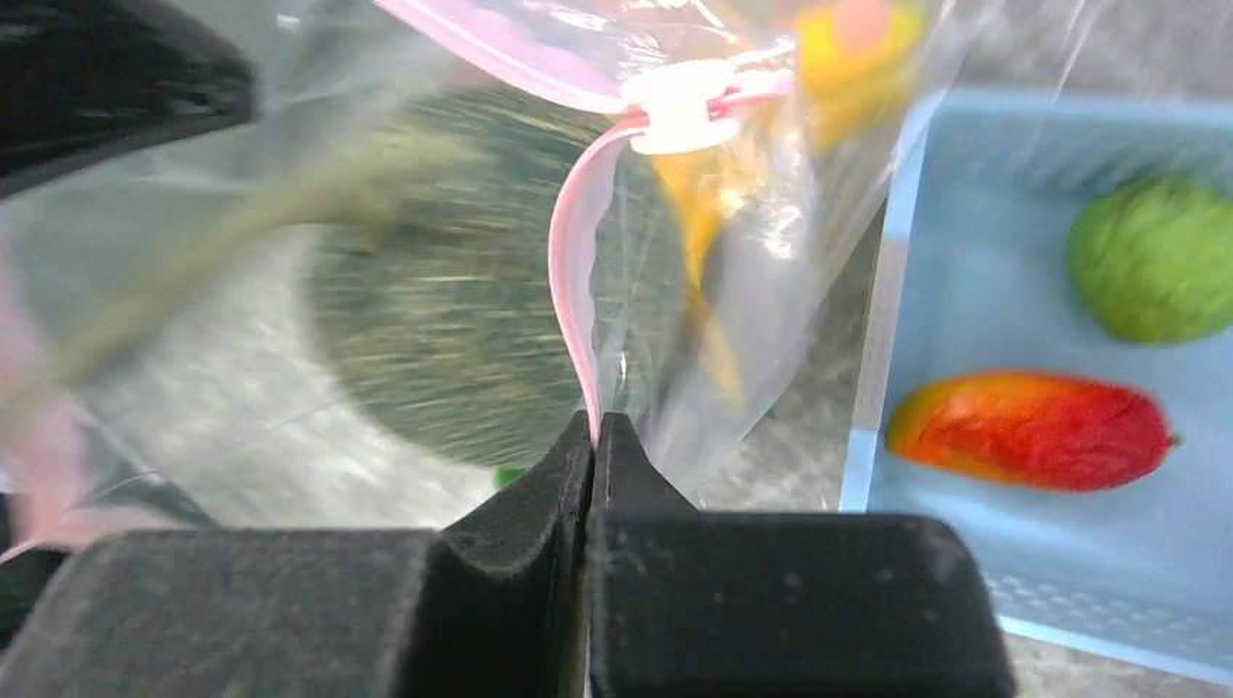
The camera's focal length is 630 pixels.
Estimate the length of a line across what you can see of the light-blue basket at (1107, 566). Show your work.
Real size ≈ 21.0 cm
Opposite edges: (1034, 637), (1062, 97)
Apparent size = sqrt((1062 - 1034)^2 + (637 - 97)^2) = 541 px
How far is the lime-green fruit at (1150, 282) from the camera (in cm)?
26.3
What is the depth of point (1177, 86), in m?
0.32
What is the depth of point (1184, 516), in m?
0.30
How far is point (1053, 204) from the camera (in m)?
0.32
